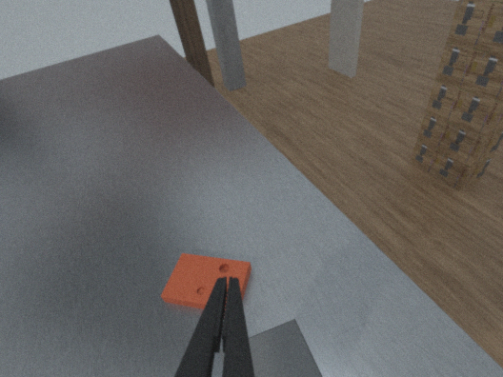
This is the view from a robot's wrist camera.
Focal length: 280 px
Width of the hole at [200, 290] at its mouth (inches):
0.3
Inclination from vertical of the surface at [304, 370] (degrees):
90
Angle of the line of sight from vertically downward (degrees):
50
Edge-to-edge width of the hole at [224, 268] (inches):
0.4
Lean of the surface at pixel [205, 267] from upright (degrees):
90
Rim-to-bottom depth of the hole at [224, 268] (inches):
0.2
